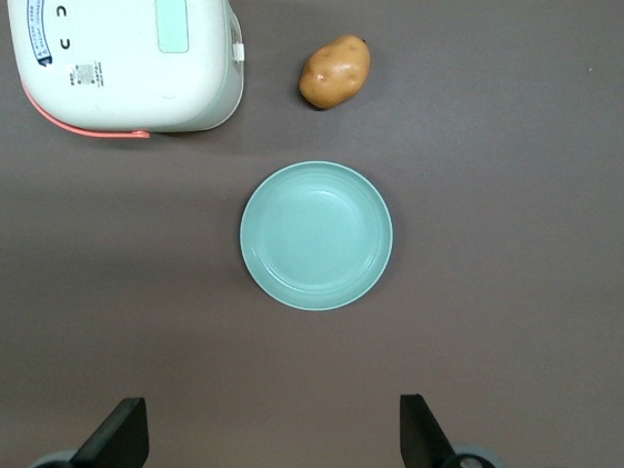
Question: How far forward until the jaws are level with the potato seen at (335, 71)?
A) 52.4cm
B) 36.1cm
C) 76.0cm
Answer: B

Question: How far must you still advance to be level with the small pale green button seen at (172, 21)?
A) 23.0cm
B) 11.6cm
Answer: A

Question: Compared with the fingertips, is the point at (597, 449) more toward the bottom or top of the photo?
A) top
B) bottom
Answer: B

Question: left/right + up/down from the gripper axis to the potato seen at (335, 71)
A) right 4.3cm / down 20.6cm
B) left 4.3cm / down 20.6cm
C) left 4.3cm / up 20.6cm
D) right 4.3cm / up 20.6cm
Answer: D

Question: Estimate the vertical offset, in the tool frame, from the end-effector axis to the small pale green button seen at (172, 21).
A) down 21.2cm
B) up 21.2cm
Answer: B

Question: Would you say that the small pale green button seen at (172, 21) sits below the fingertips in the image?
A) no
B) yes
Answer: A

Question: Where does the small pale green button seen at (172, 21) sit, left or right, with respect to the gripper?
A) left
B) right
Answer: A

